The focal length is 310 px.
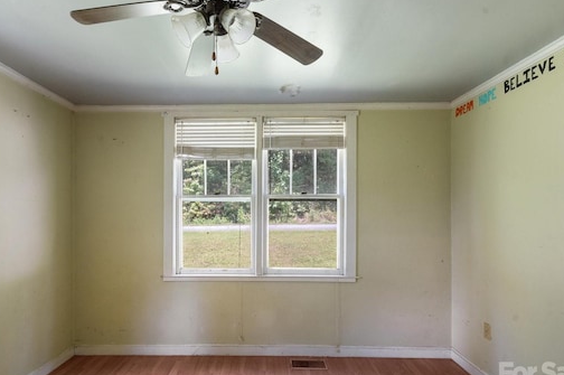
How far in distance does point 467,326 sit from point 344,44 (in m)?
2.55

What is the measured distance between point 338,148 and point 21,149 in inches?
105

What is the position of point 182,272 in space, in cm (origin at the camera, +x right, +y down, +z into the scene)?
(-97, 83, 297)

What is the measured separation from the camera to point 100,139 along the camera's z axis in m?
2.90

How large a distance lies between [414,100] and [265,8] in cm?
199

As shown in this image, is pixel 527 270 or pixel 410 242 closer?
pixel 527 270

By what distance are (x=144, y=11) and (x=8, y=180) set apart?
192cm

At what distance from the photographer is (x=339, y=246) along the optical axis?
122 inches

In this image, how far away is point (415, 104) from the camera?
3.09 metres

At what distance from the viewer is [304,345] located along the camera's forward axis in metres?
2.97

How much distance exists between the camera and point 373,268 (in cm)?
305

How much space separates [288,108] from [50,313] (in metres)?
2.80

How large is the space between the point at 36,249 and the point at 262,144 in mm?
2124

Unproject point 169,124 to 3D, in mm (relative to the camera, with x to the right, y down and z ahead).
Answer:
(-1102, -610, 2958)

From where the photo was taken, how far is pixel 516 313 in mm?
2288

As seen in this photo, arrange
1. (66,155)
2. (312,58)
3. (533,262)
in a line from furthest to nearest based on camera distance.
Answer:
(66,155) → (533,262) → (312,58)

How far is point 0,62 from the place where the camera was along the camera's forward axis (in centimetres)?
199

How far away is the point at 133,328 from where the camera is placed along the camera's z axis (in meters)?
2.86

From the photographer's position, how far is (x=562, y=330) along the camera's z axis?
6.46 ft

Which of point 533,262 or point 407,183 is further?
point 407,183

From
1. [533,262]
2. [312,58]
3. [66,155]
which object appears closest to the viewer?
[312,58]

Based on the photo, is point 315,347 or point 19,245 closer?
point 19,245

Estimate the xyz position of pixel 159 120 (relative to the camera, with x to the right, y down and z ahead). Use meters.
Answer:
(-1.21, -0.66, 2.96)
